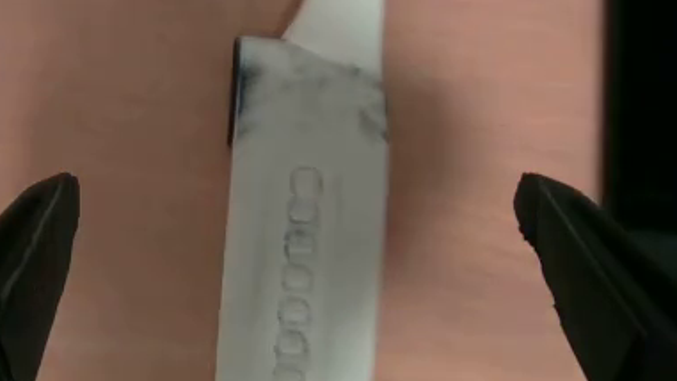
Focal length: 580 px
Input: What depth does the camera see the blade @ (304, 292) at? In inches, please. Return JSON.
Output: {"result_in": 7.1}
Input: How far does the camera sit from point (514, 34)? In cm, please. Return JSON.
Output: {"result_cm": 22.5}
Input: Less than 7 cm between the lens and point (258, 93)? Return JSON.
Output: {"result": false}
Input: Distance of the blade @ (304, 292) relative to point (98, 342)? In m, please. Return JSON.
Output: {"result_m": 0.066}
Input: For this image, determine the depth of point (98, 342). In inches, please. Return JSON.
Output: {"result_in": 6.8}
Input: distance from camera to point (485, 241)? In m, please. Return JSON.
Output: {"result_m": 0.209}
